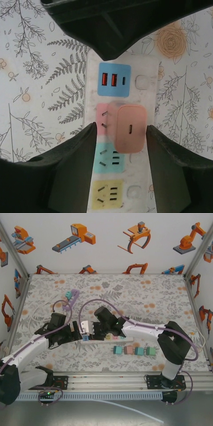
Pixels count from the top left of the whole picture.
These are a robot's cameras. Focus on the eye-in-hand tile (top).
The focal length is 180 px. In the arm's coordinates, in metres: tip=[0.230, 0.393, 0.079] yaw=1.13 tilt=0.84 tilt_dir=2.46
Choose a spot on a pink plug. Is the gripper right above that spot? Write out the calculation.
Pink plug: at (131, 128)
Where the gripper would land: (121, 128)
Gap right in the picture ≈ 0.008 m
Gap up in the picture ≈ -0.001 m
Picture right, in the arm's axes = (cos(yaw), sin(yaw)) = (cos(1.13), sin(1.13)) = (0.427, 0.904)
Picture up, in the arm's axes = (-sin(yaw), cos(yaw)) = (-0.904, 0.427)
Move = gap right · picture right + gap up · picture up = 0.008 · (0.427, 0.904) + (-0.001) · (-0.904, 0.427) = (0.004, 0.007) m
Goal = tip + move = (0.230, 0.393) + (0.004, 0.007) = (0.234, 0.400) m
Length of the move = √(0.004² + 0.007²) = 0.008 m
Lined up (within 0.02 m)? 0.008 < 0.02, so yes
